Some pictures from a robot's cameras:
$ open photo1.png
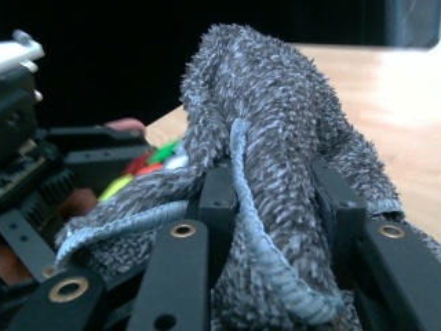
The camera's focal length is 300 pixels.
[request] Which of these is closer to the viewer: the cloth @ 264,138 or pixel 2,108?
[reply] cloth @ 264,138
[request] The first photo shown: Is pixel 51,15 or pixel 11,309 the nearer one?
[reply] pixel 11,309
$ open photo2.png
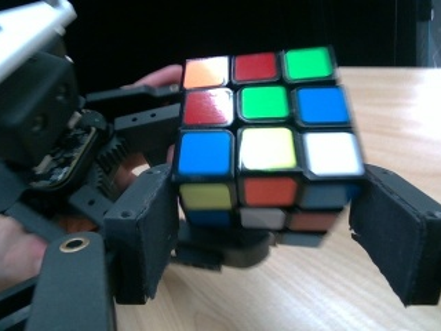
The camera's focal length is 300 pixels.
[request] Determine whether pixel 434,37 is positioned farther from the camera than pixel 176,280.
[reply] Yes
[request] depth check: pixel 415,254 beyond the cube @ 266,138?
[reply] No
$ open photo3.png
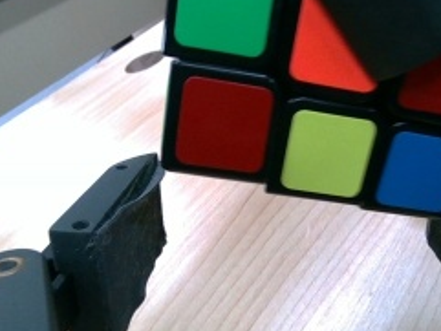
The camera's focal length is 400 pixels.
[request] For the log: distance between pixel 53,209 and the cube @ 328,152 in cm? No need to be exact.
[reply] 25
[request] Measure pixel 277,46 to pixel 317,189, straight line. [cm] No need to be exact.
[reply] 3
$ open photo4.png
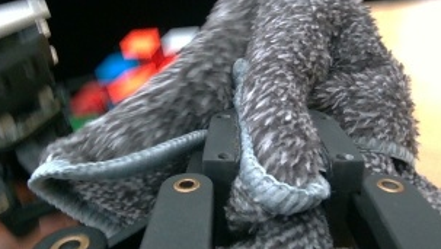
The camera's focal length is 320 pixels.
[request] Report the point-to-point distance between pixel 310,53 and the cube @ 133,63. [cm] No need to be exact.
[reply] 8
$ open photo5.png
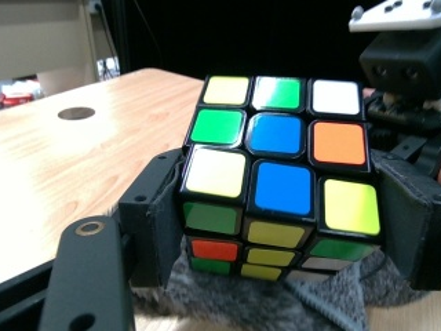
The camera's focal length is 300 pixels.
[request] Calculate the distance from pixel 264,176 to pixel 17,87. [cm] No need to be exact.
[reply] 239
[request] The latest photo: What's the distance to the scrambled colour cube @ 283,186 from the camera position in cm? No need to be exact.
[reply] 8
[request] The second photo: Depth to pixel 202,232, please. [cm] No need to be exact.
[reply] 12
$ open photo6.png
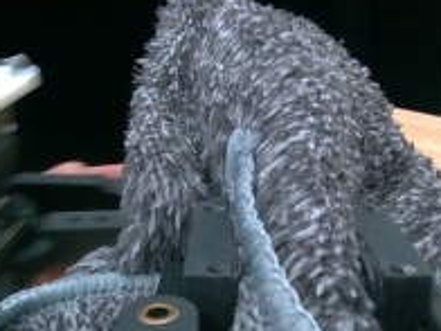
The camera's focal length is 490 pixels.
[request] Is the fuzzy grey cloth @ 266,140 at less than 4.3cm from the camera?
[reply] No
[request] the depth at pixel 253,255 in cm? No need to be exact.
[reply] 8
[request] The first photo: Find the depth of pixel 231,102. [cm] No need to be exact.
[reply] 12
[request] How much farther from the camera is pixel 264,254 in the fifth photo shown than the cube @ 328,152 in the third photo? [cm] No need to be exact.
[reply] 2
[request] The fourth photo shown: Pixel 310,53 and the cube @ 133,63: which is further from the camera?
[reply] cube @ 133,63
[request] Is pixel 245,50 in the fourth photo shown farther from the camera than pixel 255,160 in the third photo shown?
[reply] Yes
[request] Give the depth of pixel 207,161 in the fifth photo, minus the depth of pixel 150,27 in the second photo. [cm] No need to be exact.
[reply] -84
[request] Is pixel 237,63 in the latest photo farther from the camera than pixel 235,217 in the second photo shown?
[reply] Yes
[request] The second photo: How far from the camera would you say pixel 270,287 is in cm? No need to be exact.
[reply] 21
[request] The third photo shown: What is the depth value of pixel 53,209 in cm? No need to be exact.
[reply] 29
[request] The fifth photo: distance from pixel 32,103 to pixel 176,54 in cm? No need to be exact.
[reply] 107
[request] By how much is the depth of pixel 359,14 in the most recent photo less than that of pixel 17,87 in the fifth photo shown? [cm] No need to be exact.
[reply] 61
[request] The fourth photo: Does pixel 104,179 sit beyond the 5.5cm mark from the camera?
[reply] Yes
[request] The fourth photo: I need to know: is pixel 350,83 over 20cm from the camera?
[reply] No
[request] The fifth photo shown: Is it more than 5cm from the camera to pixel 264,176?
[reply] Yes
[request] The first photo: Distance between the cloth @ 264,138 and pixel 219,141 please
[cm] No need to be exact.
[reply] 2
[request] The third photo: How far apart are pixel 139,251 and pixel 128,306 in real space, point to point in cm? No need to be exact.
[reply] 1
